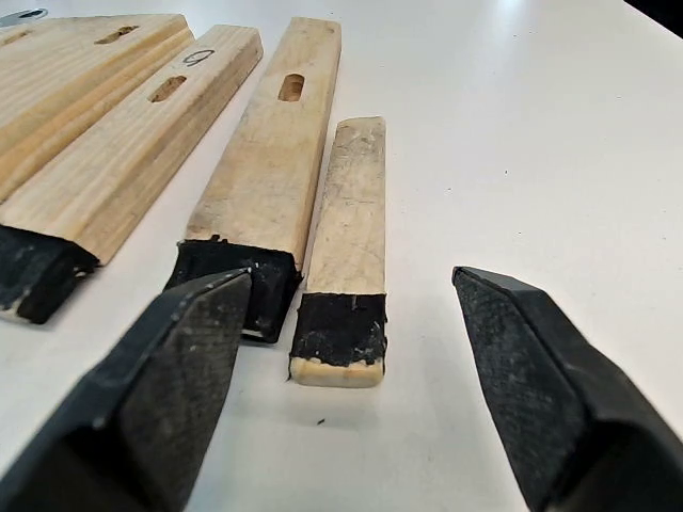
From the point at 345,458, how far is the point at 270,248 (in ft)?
0.22

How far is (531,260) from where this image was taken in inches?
5.08

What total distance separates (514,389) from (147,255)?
0.446 feet

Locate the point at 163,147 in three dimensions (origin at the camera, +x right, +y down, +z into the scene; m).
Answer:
(-0.086, -0.054, 0.150)

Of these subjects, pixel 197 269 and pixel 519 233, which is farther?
pixel 519 233

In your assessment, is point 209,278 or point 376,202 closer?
point 209,278

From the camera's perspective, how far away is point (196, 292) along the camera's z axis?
7.1cm

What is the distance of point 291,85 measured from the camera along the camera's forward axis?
18.3 centimetres

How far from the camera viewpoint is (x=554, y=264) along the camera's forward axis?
128mm

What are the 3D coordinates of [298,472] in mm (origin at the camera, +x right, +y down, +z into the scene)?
(-13, 55, 86)

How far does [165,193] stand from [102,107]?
76 mm

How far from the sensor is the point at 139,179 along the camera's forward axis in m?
0.14

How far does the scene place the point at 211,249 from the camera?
0.350ft

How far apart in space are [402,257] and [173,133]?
12.4cm

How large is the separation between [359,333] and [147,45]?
0.24 meters

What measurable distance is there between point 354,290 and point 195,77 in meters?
0.17

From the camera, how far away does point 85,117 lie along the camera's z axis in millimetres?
169

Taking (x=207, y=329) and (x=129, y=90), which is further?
(x=129, y=90)

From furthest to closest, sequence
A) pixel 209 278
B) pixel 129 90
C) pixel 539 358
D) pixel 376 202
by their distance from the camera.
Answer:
1. pixel 129 90
2. pixel 376 202
3. pixel 209 278
4. pixel 539 358

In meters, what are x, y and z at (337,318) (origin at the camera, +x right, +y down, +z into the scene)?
(-0.003, 0.016, 0.095)

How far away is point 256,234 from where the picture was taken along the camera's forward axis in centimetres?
11.0

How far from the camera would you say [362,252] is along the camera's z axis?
109 mm

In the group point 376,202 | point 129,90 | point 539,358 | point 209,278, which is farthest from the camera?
point 129,90
